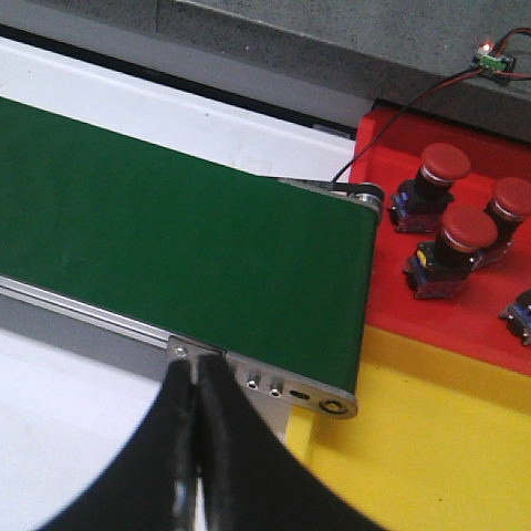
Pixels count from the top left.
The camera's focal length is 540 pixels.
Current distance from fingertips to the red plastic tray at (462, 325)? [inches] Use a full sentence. From the fingertips, the distance to the red plastic tray at (462, 325) comes to 14.6 in.
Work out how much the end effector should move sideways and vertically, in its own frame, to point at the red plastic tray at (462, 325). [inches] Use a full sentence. To line the gripper up with the red plastic tray at (462, 325) in its own frame, it should move 8.0 in right and 5.1 in down.
